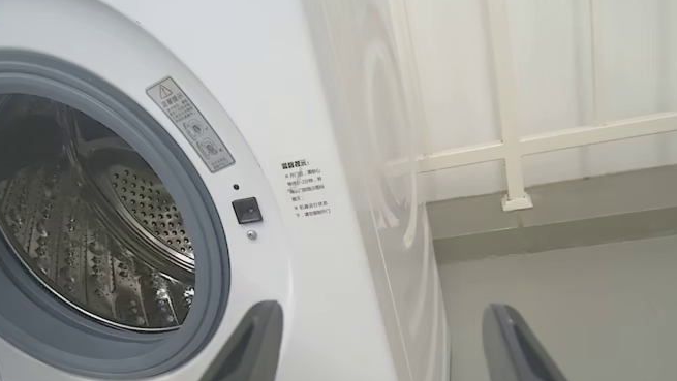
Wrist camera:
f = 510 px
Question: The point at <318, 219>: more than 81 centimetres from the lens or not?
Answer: No

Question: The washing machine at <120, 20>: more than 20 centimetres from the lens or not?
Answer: Yes

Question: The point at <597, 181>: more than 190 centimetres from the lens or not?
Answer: No

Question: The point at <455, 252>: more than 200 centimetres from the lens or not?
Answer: No

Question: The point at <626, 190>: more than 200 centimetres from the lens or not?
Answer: No

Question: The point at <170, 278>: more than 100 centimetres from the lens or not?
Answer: No

